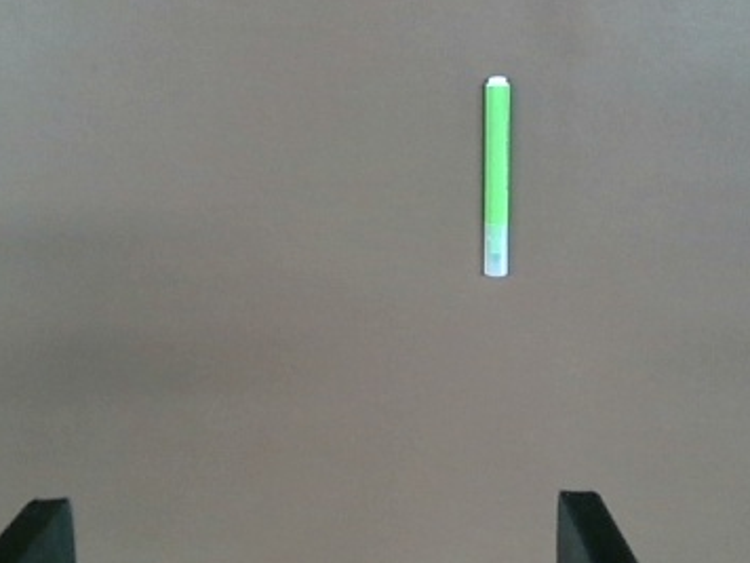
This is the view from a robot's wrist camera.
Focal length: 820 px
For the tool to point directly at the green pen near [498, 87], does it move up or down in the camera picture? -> Up.
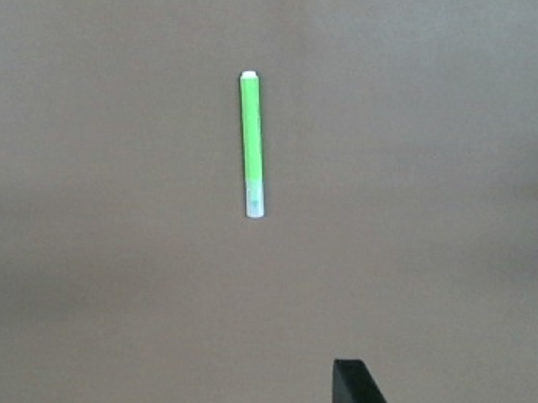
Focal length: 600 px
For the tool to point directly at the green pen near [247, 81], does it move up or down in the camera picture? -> Up.
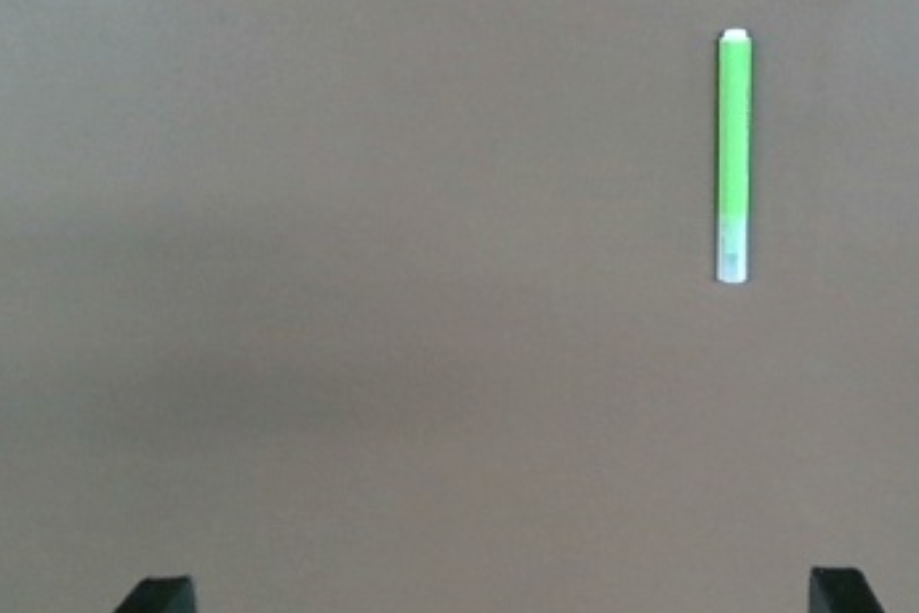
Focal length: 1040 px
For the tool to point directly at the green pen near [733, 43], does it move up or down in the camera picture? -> Up.
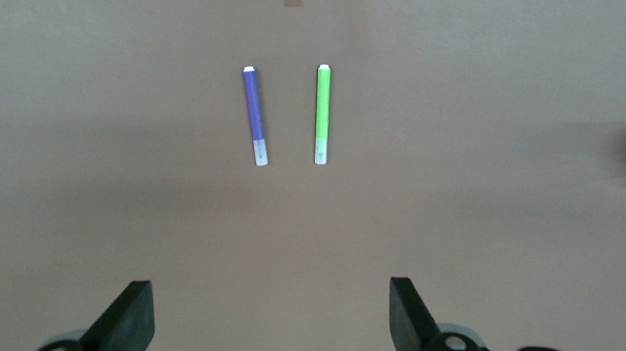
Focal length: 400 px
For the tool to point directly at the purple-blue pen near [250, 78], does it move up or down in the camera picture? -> Up.
